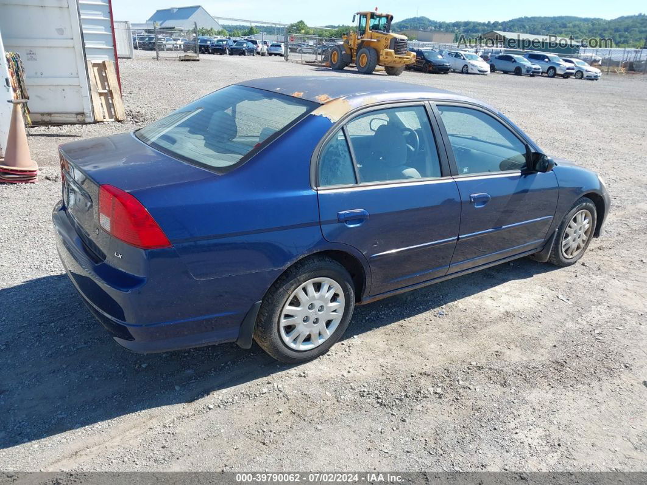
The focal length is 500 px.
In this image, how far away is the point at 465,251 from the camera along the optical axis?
3941mm

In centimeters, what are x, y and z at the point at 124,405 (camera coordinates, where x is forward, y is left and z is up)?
(284, 113, -93)

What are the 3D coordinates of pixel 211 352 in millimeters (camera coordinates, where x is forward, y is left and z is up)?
(3367, 758, -744)

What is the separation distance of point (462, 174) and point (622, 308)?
1965 mm

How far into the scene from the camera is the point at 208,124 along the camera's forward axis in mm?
3516

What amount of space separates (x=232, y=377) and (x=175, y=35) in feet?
119

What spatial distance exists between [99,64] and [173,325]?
9.74 metres

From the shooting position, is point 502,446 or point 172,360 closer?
point 502,446

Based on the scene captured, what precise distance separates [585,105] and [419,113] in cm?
1815

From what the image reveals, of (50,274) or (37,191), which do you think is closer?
(50,274)

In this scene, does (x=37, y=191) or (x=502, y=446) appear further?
(x=37, y=191)

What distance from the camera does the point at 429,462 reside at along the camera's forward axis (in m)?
2.61

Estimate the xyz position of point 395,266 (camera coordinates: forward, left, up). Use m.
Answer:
(3.51, -0.50, -0.17)

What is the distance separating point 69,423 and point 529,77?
37.7m

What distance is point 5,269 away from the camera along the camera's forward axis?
414 cm

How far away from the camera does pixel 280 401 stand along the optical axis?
297 centimetres

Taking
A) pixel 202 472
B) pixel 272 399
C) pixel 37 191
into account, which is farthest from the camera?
pixel 37 191

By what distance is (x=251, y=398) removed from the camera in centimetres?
298

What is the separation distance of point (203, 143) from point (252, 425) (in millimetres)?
1785

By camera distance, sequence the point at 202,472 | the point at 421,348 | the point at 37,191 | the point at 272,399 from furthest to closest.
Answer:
the point at 37,191 → the point at 421,348 → the point at 272,399 → the point at 202,472

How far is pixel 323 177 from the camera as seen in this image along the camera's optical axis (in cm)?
306

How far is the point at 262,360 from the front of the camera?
3.33 m

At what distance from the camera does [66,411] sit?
2.77 m
